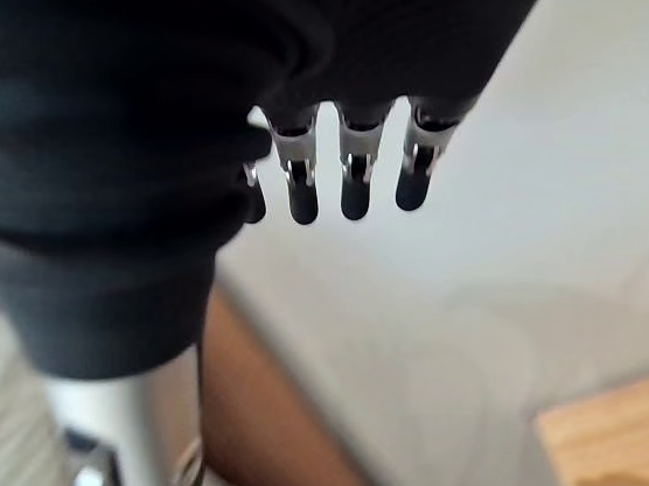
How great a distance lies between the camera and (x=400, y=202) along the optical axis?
0.618ft

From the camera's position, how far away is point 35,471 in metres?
0.108

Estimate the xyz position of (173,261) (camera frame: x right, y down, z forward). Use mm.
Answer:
(-26, 3, 64)

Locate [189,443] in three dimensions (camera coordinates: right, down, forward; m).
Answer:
(-0.037, 0.056, 0.097)

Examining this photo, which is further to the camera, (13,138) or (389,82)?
(389,82)

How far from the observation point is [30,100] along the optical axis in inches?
1.74

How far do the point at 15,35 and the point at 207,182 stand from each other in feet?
0.093

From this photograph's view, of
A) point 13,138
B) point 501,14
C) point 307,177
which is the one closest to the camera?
point 13,138

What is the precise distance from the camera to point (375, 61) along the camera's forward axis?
0.253 ft

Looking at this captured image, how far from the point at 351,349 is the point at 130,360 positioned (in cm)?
46.9

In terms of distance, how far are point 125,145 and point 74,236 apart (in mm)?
18

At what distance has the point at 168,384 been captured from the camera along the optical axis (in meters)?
0.083

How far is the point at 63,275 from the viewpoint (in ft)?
0.185

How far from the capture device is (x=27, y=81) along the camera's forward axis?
4.3 centimetres

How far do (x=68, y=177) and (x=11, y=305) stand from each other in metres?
0.034

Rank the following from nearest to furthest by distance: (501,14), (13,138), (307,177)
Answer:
(13,138) < (501,14) < (307,177)

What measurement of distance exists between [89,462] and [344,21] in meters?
0.111

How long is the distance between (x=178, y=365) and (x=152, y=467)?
3.2 centimetres

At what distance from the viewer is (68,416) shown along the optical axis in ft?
0.267

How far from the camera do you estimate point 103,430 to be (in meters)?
0.082

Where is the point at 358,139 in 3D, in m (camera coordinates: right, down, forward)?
(0.015, -0.044, 0.164)

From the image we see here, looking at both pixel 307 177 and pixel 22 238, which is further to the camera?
pixel 307 177
